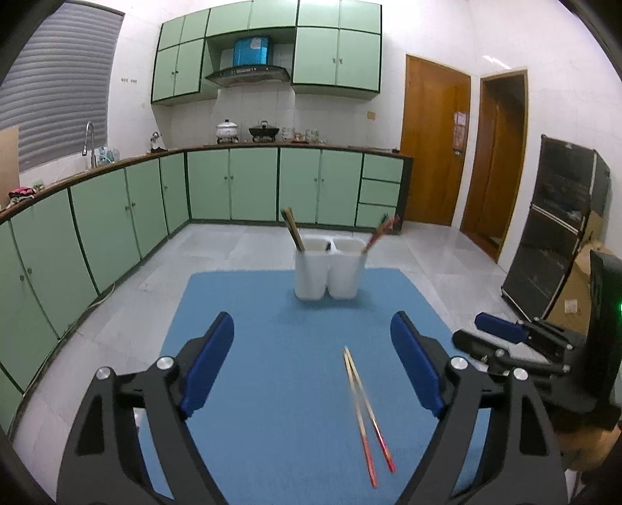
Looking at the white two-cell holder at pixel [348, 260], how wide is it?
71 millimeters.

